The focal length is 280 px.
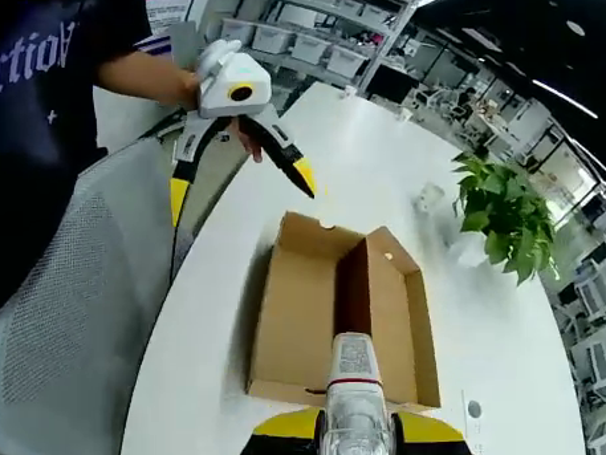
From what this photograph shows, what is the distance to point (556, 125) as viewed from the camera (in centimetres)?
402.8

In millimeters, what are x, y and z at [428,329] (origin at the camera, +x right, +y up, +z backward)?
(228, -184, -448)

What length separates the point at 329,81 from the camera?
2.016 metres

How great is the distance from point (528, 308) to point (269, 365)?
86.3 cm

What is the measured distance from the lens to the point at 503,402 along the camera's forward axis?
40.7cm

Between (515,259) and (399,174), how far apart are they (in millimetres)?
513

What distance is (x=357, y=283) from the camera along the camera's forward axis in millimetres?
454

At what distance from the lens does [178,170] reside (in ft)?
0.872

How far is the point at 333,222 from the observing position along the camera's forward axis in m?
0.639

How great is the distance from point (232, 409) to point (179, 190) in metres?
0.279

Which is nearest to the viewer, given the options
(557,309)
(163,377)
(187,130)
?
(187,130)

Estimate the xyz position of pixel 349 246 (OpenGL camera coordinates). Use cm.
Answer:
(8.6, -3.5, -51.7)

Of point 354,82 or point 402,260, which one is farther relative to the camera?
point 354,82

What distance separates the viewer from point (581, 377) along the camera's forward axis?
1202 mm

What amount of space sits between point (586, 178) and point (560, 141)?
1023 mm

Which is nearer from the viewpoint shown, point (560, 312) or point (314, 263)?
point (314, 263)

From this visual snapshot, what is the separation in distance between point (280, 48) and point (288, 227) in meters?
2.117

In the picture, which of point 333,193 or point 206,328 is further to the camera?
point 333,193

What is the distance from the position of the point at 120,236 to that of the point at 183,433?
0.269 metres

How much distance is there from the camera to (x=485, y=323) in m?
0.567

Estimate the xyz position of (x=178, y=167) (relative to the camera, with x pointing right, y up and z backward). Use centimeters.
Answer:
(-13.0, 6.5, -26.6)

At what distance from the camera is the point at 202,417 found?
0.290 meters

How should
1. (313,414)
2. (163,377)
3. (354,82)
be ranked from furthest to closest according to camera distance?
1. (354,82)
2. (163,377)
3. (313,414)
